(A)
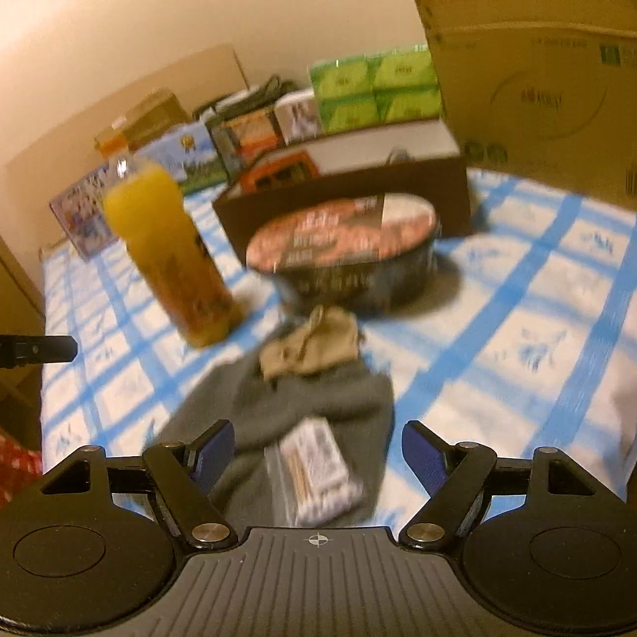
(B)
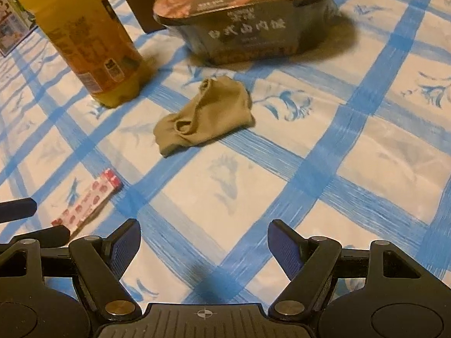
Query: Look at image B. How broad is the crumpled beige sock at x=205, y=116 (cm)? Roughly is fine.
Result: 5
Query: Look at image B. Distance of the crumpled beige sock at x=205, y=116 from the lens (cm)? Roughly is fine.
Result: 27
